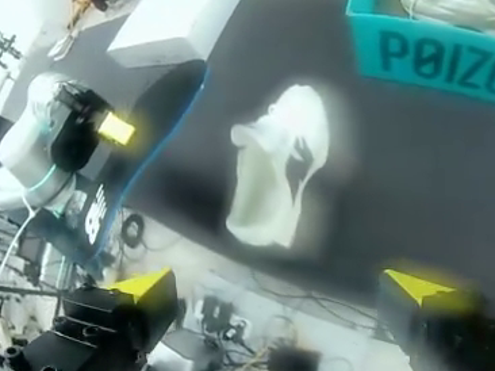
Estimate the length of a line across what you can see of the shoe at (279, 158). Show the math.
Physical size ≈ 25.4 cm
Endpoints: (274, 244), (283, 94)
Apparent size = √((283 − 274)² + (244 − 94)²) = 150 px
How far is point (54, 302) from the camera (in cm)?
156.8
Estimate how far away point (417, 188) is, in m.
0.42
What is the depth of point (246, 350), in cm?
101.1
